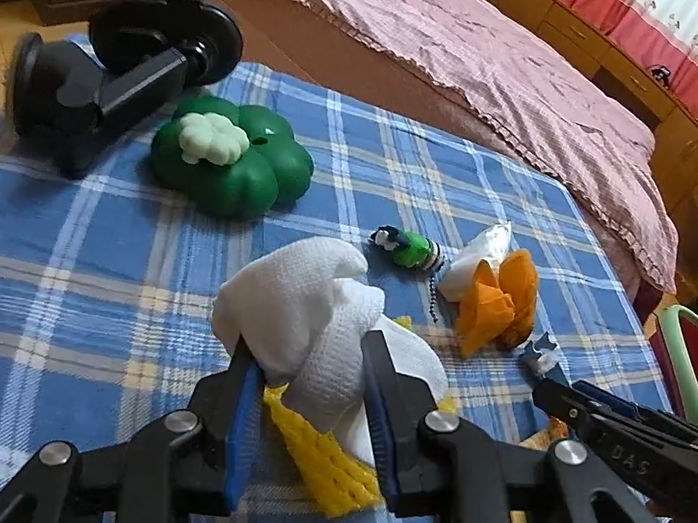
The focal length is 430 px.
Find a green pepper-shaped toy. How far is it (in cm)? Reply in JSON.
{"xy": [247, 165], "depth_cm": 22.2}
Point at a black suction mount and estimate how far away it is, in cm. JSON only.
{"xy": [155, 43], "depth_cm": 25.1}
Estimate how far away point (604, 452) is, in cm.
13.1
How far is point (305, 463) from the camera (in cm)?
14.7
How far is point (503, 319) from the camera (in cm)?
21.5
